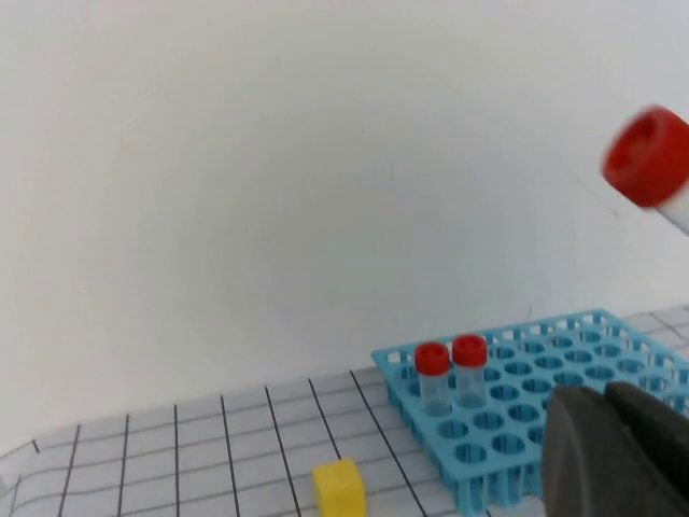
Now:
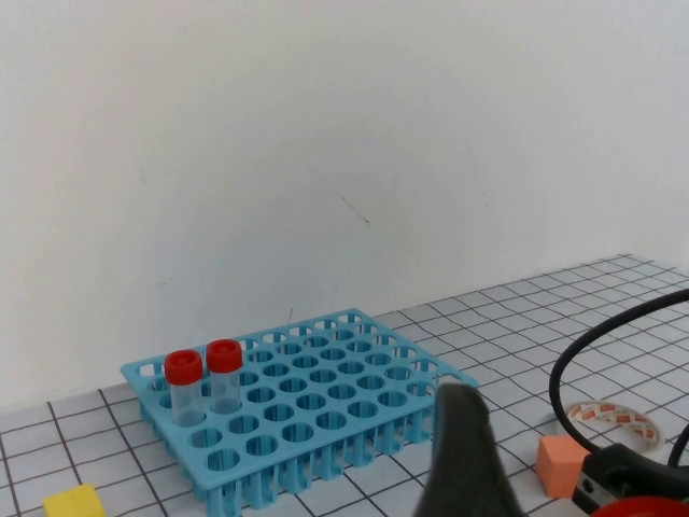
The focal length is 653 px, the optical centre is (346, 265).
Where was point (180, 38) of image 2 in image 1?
[433, 44]
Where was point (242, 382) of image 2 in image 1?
[485, 378]
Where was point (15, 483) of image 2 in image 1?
[285, 449]
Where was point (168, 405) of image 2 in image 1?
[416, 393]
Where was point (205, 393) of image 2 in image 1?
[451, 385]
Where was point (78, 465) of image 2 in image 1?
[336, 440]
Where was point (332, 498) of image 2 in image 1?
hidden
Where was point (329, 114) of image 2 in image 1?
[579, 107]
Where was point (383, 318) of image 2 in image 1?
[632, 320]
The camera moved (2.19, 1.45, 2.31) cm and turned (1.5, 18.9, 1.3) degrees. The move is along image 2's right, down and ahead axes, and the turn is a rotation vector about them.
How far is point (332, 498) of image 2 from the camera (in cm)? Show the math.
Match in image 1: hidden, so can't triangulate
Depth by eye ≈ 54.6 cm
